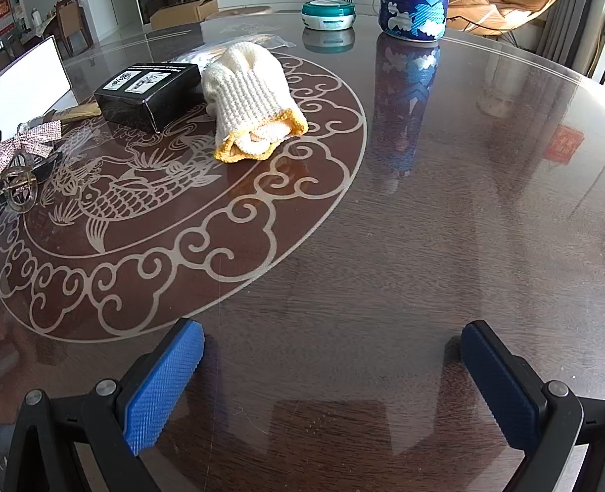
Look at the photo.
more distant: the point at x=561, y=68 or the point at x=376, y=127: The point at x=561, y=68.
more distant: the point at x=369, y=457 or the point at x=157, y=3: The point at x=157, y=3.
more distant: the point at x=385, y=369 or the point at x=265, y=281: The point at x=265, y=281.
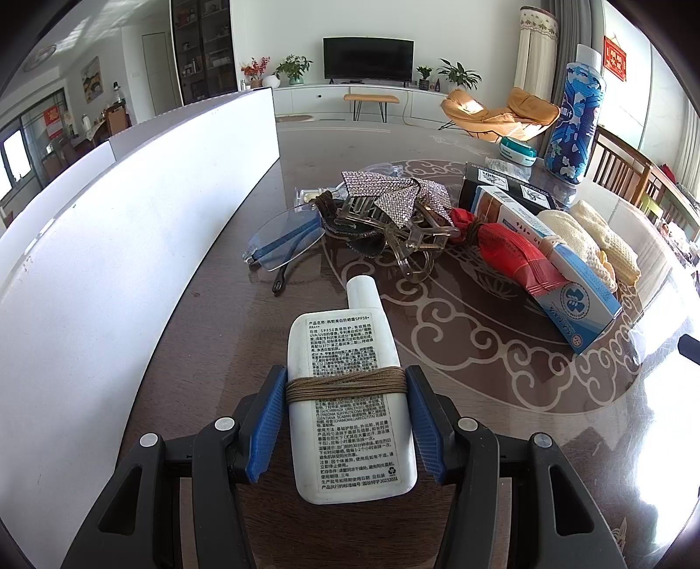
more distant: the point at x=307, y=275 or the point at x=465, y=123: The point at x=465, y=123.
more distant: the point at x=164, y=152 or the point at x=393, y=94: The point at x=393, y=94.
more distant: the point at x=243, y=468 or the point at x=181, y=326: The point at x=181, y=326.
